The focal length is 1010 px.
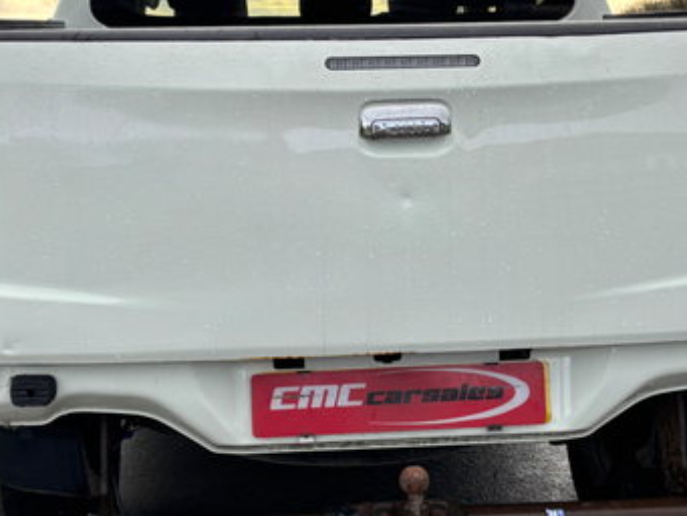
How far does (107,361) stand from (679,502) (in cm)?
149

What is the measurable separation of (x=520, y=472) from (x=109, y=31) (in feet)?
8.51

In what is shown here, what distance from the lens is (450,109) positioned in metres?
2.32

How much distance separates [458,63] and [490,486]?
2.16 metres

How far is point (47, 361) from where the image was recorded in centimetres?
238

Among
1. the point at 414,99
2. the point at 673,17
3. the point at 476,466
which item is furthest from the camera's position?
the point at 476,466

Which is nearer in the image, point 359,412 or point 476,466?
point 359,412

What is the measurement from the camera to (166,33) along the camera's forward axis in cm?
231

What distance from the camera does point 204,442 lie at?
8.14 feet

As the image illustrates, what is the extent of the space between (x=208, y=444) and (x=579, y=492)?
1.70 m

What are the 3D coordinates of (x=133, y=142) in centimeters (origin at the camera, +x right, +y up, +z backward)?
(-47, 26, -230)

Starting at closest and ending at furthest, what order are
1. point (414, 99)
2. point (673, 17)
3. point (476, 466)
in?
point (414, 99), point (673, 17), point (476, 466)

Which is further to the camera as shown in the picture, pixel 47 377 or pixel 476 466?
pixel 476 466

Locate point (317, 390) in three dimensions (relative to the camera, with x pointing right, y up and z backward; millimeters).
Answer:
(-63, -318, -2446)

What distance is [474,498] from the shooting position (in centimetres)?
385

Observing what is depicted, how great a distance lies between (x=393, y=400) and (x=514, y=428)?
1.02ft

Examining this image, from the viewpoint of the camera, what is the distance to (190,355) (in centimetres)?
238

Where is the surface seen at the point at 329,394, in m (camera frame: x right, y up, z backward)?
(-0.03, -0.33, -2.45)

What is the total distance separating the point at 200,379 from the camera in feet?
7.97

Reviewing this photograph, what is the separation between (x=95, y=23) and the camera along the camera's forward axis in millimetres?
3959

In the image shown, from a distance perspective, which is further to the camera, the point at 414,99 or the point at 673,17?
the point at 673,17

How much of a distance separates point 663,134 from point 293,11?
222 cm

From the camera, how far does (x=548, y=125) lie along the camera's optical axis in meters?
2.33
